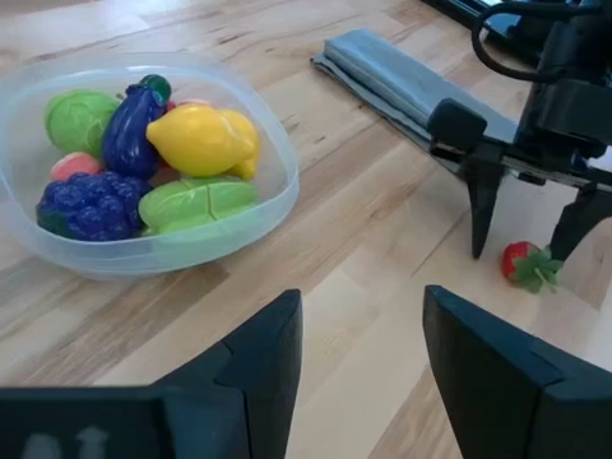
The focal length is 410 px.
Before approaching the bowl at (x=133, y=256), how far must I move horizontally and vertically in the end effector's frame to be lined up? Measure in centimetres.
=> The in-plane displacement from the gripper axis to the bowl at (x=133, y=256) amounts to 10.6cm left and 2.6cm down.
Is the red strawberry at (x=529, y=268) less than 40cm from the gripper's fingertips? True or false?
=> True
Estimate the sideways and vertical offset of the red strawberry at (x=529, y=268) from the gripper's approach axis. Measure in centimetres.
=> Aligning the claw with the red strawberry at (x=529, y=268) in the tool frame takes 14.7cm right and 7.7cm down.
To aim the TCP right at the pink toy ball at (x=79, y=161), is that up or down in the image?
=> Go up to aim at the pink toy ball at (x=79, y=161).
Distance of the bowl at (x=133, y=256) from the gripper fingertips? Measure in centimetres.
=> About 14.3cm from the bowl.
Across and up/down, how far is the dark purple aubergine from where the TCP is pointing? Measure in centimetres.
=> 12.4cm left and 1.7cm up in the gripper's frame.
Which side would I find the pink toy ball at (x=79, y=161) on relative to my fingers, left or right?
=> Left, judging by the image.
